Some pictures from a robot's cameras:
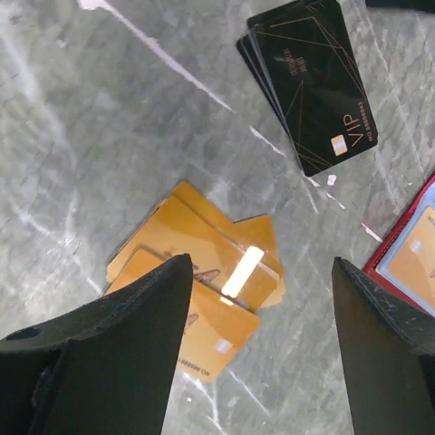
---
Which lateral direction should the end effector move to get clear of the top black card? left
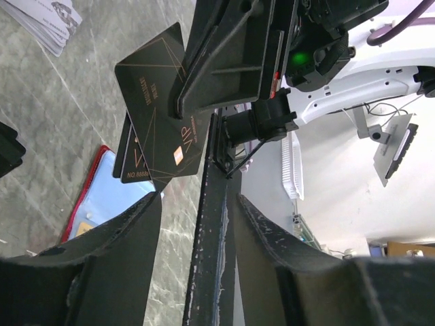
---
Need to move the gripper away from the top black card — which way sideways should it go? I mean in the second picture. right
